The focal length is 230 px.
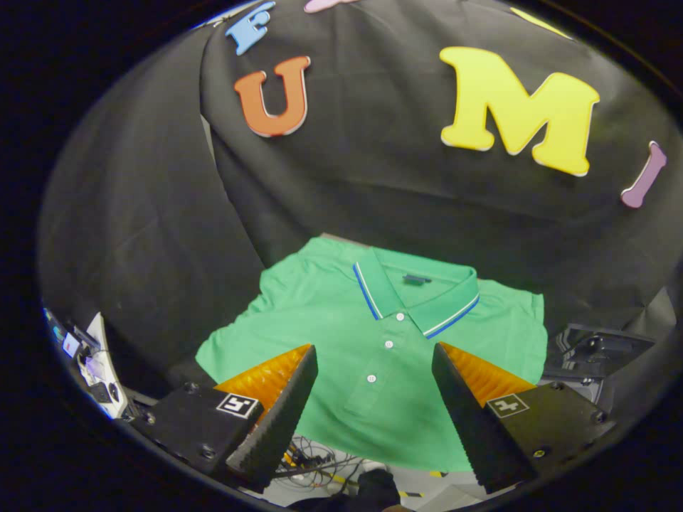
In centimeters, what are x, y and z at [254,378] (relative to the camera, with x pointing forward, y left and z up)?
(9.4, 4.7, -7.0)

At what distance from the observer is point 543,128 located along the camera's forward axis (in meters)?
0.292

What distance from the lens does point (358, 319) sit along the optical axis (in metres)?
0.248

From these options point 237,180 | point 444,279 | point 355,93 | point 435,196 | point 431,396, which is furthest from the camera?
point 237,180

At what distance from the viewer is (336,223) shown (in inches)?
35.16

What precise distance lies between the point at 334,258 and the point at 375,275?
0.075 m

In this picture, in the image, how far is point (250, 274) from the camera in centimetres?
114.9

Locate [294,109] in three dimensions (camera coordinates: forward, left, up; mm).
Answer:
(578, 179, 537)

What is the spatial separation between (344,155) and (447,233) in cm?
44.6

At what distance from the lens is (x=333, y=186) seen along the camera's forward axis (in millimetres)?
763

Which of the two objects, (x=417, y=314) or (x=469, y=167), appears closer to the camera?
(x=417, y=314)

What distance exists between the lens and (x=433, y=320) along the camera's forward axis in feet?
0.735

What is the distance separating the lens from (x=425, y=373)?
18.8 centimetres

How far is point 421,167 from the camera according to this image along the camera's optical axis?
0.571 meters

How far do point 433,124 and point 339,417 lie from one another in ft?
2.225

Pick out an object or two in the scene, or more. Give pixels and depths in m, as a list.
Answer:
- green polo shirt (373, 340): 0.225 m

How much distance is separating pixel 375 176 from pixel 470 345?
611 millimetres

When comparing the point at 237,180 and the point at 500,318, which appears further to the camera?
the point at 237,180
